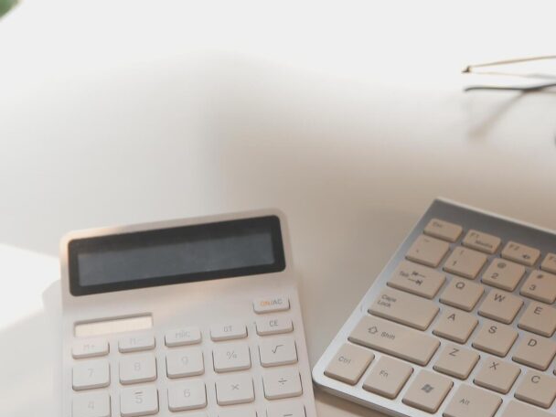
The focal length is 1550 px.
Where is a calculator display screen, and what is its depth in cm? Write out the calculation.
Pixel: (175, 255)
Opposite edges: (70, 269), (282, 242)
Span in pixels = sqrt((282 - 70)^2 + (269 - 242)^2) = 214 px
Real span: about 10.3 cm
Distance from the camera = focal length * real span / span in pixels = 1550 * 10.3 / 214 = 74.6 cm
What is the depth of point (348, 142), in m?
0.86
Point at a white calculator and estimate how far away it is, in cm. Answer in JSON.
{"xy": [184, 368], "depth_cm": 70.3}
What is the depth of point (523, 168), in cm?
83.7
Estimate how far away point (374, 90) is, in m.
0.90
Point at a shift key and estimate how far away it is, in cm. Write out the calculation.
Pixel: (394, 339)
Opposite edges: (353, 329), (434, 351)
Span in pixels = sqrt((434 - 353)^2 + (351 - 329)^2) = 84 px
Real span: about 3.9 cm
Distance from the camera = focal length * real span / span in pixels = 1550 * 3.9 / 84 = 72.0 cm
